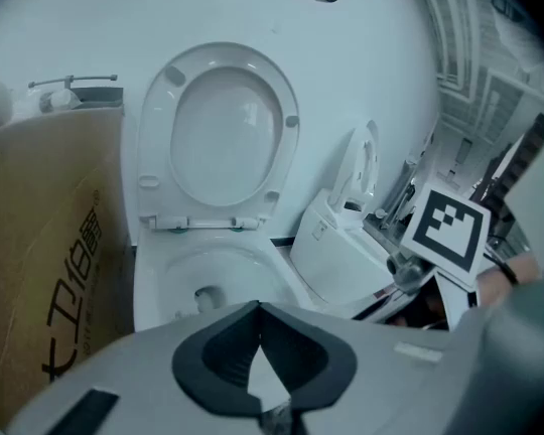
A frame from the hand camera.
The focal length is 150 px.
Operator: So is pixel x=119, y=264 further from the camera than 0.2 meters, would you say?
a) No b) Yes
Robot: b)
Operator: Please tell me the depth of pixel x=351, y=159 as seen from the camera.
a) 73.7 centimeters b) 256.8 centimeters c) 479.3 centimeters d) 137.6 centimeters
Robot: a)
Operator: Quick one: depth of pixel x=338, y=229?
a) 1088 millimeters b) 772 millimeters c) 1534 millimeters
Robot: b)
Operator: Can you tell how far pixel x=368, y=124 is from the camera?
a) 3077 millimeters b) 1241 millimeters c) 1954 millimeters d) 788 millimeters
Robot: d)
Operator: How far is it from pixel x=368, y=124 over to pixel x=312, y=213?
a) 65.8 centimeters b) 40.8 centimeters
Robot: a)
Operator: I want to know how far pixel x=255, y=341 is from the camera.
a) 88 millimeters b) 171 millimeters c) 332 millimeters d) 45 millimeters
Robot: a)
